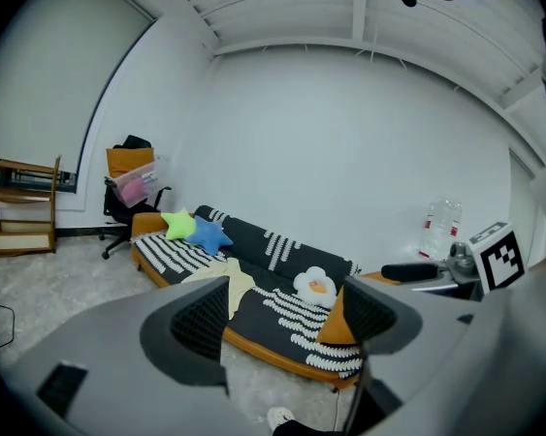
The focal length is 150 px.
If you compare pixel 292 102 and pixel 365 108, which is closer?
pixel 365 108

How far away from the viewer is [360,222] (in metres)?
1.002

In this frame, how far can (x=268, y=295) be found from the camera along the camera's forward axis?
0.815m

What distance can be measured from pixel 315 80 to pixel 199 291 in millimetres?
1752

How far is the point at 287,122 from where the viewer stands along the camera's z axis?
45.94 inches

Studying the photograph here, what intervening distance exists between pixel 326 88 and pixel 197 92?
5.774 ft

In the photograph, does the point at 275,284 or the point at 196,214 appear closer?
the point at 275,284

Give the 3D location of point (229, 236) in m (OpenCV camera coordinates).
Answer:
(-0.384, 0.168, 1.274)

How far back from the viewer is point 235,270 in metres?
0.979

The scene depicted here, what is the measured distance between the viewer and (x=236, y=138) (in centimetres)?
135.3

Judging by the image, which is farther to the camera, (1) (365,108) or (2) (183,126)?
(2) (183,126)

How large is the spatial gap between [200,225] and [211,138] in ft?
3.329

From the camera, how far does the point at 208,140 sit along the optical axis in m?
1.487

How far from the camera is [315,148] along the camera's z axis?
109.3cm

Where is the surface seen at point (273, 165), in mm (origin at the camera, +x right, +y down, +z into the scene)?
(5, -458, 1220)

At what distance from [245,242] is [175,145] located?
1.656 meters

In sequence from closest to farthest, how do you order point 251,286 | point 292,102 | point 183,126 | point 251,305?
point 251,305 < point 251,286 < point 292,102 < point 183,126

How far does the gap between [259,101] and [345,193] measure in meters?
1.267

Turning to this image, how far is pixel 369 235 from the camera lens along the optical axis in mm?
980

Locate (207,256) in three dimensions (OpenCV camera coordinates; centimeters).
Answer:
(-48.8, 28.6, 103.9)

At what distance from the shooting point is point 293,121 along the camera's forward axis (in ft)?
3.764

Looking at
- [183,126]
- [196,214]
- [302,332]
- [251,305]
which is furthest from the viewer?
[183,126]

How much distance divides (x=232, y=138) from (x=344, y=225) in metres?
1.354
